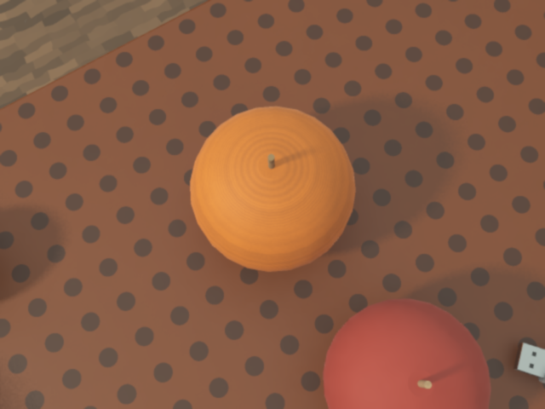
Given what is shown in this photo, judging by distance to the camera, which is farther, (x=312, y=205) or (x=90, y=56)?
(x=90, y=56)

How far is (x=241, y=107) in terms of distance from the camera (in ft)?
0.994

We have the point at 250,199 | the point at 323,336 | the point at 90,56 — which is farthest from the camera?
the point at 90,56

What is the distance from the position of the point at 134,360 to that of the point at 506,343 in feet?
0.550

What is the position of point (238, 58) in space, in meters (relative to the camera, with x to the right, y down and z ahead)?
(-0.018, -0.075, 0.310)

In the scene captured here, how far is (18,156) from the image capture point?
29.8 cm

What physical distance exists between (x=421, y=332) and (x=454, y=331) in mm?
14

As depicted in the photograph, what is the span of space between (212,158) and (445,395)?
122mm

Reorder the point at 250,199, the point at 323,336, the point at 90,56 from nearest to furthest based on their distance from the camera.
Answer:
the point at 250,199, the point at 323,336, the point at 90,56

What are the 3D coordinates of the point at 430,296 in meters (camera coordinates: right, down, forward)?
(0.073, 0.042, 0.278)

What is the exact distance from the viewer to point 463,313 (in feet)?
0.907

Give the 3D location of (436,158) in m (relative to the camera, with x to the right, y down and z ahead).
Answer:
(0.080, -0.023, 0.295)

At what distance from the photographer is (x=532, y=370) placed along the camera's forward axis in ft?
0.863

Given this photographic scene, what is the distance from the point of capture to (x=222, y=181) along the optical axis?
0.758ft

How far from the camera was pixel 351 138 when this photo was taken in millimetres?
298

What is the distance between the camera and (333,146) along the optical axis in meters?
0.241

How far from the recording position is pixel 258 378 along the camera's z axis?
271mm

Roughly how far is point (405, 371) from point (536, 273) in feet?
0.341

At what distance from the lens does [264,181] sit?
0.227 m

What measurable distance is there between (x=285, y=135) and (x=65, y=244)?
0.410 ft

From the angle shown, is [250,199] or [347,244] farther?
[347,244]

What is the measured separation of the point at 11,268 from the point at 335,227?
6.12 inches
